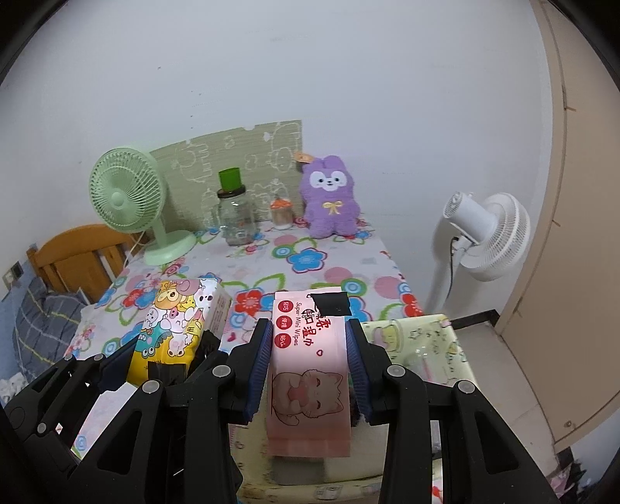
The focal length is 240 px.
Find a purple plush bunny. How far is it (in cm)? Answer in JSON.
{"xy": [326, 188], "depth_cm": 54.7}
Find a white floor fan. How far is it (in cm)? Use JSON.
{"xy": [494, 228], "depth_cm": 51.8}
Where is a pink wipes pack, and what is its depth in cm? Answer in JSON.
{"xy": [309, 419], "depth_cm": 9.4}
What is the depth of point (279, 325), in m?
0.123
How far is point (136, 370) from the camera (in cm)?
10.0
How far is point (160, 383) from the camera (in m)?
0.064
